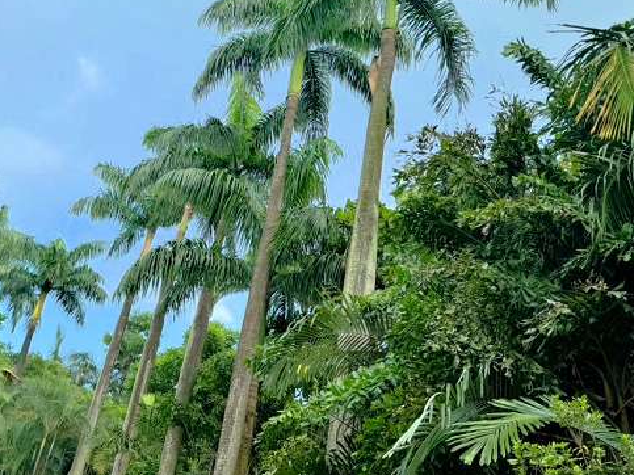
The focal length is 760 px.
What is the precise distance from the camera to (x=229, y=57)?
15.3 meters

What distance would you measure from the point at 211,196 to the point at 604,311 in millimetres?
9205

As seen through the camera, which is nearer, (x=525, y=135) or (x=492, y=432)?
(x=492, y=432)

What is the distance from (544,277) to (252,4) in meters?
10.4

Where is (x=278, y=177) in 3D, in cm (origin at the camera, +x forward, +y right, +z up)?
(1328, -67, 106)

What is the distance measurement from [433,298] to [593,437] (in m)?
2.19

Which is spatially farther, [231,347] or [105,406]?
[105,406]

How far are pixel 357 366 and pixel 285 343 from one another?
0.81 meters

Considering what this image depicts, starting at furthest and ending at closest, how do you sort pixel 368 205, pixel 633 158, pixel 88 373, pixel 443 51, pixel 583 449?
pixel 88 373 > pixel 443 51 > pixel 368 205 > pixel 633 158 > pixel 583 449

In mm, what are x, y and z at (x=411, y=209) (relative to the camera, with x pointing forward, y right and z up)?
(7492, 926, 283)

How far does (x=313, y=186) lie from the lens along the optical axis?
14.6 metres

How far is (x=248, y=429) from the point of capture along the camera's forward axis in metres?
11.7

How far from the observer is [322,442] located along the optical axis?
7638 millimetres

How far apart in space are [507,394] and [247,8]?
36.5ft

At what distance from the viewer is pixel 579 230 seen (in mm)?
6657

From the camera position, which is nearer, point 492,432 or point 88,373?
point 492,432

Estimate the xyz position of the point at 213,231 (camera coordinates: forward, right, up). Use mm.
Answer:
(15652, -2149, 130)

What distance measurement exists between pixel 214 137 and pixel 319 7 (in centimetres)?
527

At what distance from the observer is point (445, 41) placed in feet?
38.6

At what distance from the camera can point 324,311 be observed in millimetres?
7831

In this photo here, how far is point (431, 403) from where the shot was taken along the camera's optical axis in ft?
17.8

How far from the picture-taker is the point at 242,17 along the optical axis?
1520 centimetres

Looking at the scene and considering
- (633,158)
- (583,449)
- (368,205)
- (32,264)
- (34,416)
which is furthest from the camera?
(32,264)
